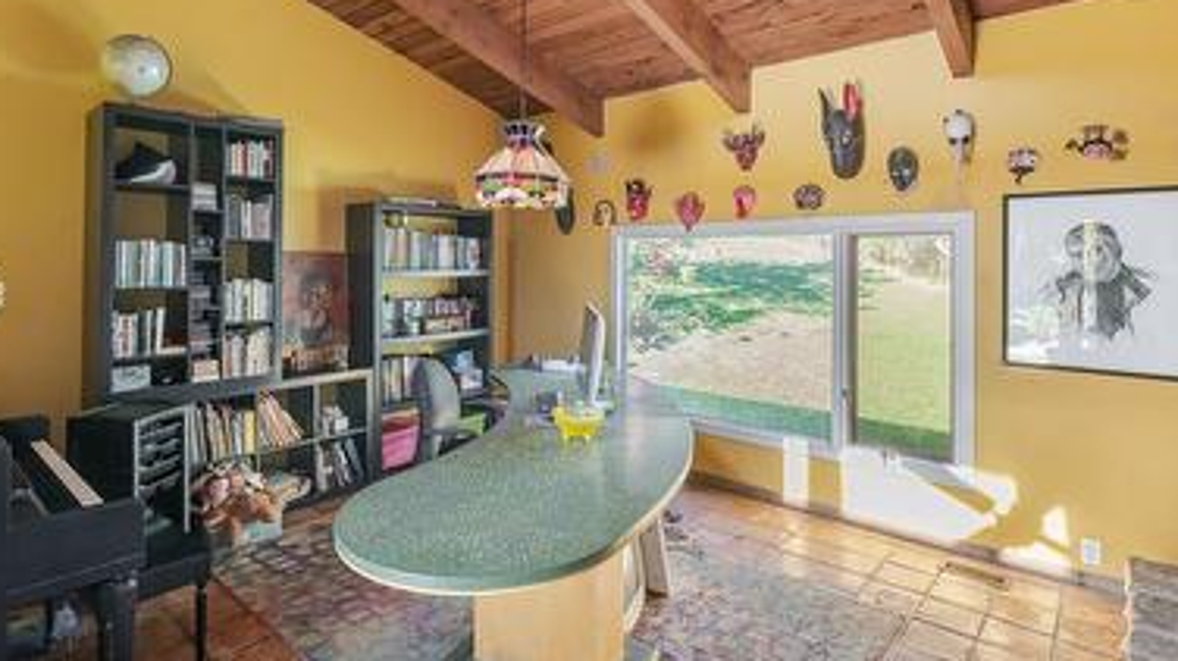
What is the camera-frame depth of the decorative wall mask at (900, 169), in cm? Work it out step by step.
Edges: (902, 145), (902, 192)
Physical span across the line of sight ≈ 25.0 cm
Apparent span = 192 − 145 = 47 px
Focal length ≈ 630 px
Distance from the camera = focal length × physical span / apparent span = 630 × 25.0 / 47 = 335.1 cm
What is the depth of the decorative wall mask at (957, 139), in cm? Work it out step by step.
Edges: (959, 108), (959, 164)
Physical span across the line of sight ≈ 27.7 cm
Apparent span = 164 − 108 = 56 px
Distance from the camera = focal length × physical span / apparent span = 630 × 27.7 / 56 = 311.6 cm
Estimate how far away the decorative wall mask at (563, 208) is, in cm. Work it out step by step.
Edges: (567, 187), (567, 235)
Physical span across the line of sight ≈ 36.7 cm
Apparent span = 235 − 187 = 48 px
Distance from the camera = focal length × physical span / apparent span = 630 × 36.7 / 48 = 481.7 cm
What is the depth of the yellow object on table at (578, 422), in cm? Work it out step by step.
Edges: (551, 420), (604, 424)
Physical span across the line of sight ≈ 19.3 cm
Apparent span = √((604 − 551)² + (424 − 420)²) = 53 px
Distance from the camera = focal length × physical span / apparent span = 630 × 19.3 / 53 = 229.4 cm
